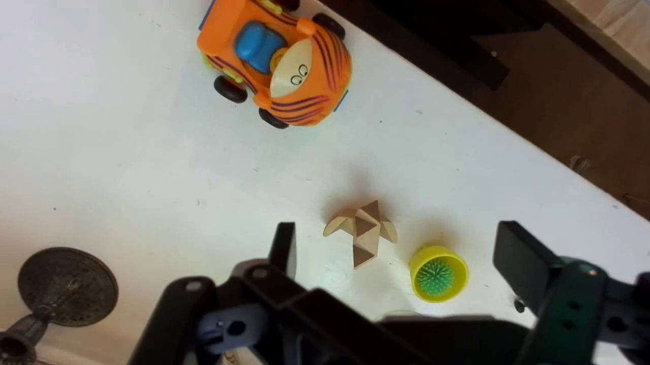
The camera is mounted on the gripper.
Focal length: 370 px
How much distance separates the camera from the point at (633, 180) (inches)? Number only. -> 50.7
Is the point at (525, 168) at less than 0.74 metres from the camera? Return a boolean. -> true
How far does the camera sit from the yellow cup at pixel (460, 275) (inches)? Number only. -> 14.4
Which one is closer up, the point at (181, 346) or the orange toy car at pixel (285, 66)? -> point at (181, 346)
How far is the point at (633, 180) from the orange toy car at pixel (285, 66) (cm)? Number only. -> 149.5
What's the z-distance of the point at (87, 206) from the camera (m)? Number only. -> 0.350
